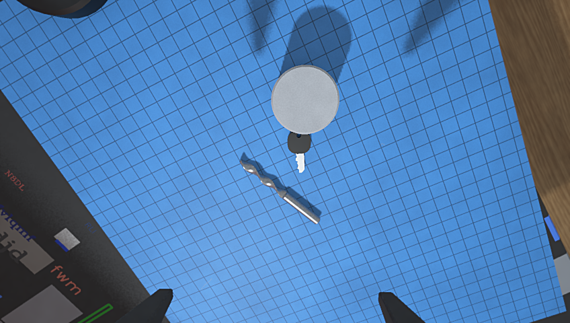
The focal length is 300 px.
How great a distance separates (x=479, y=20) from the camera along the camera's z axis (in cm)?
24.0

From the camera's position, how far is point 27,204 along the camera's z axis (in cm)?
29.9

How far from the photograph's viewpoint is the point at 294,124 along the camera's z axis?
21.7 cm

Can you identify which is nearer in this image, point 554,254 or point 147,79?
point 147,79

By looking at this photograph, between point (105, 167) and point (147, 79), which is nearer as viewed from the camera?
point (147, 79)

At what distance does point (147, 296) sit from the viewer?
32.9 centimetres

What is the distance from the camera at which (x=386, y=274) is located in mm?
313

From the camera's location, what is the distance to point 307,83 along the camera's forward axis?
0.684 feet

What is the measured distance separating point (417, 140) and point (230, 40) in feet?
0.604

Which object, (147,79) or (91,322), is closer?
(147,79)

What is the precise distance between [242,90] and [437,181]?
0.198 meters

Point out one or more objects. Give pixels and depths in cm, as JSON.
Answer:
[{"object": "cylinder", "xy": [305, 99], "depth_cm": 21.2}, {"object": "key", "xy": [299, 147], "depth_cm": 27.1}]

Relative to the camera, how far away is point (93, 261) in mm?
317

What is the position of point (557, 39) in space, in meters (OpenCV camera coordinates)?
(0.907, -0.406, 1.000)

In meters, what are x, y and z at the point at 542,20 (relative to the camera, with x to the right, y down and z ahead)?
(0.844, -0.461, 0.984)

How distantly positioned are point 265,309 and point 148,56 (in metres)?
0.278

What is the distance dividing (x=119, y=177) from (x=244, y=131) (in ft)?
0.425

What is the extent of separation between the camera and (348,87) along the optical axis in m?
0.257
